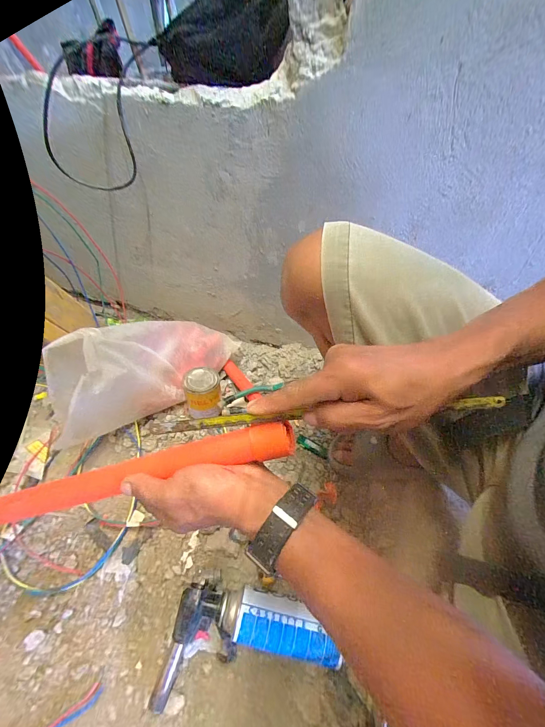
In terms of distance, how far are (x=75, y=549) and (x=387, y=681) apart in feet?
1.87

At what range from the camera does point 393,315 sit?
29.9 centimetres

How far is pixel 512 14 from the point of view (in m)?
0.33

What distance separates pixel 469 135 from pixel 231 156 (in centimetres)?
37.3

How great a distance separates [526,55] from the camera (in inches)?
13.46

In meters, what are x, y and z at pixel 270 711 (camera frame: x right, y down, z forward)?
(-0.003, 0.475, 0.408)

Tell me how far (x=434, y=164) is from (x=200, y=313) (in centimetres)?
62.1

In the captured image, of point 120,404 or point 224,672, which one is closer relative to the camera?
point 224,672

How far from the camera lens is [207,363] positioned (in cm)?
76.7

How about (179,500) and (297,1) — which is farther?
(297,1)

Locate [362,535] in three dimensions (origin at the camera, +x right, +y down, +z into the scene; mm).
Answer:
(168, 318, 554)

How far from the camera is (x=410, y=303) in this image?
29.8 centimetres

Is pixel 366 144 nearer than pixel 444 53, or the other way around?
pixel 444 53

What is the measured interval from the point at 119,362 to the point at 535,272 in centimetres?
73.7

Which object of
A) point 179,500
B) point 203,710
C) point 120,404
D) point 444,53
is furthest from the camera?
point 120,404

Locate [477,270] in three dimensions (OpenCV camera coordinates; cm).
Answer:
(34.8, -15.8, 50.7)

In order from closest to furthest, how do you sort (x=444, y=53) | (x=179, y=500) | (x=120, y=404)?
(x=179, y=500)
(x=444, y=53)
(x=120, y=404)

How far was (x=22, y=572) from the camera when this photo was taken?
51.0 centimetres

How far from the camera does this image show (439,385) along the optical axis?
219mm

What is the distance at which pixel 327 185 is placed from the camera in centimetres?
51.0

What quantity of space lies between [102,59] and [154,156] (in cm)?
28.3

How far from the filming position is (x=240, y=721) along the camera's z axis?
1.313ft

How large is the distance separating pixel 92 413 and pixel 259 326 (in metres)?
0.43
